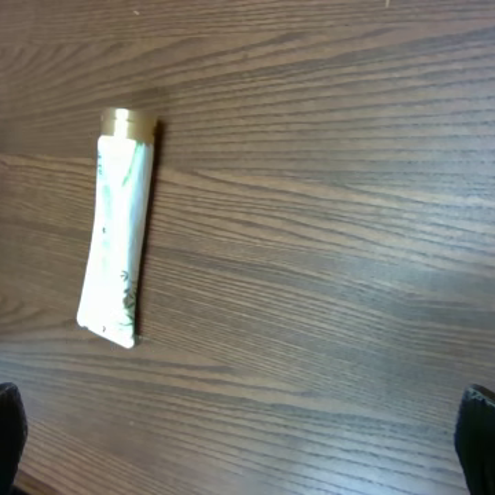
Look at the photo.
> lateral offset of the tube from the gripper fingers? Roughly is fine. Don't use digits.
Eleven centimetres to the left.
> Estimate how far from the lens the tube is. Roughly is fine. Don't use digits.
Thirty-nine centimetres.
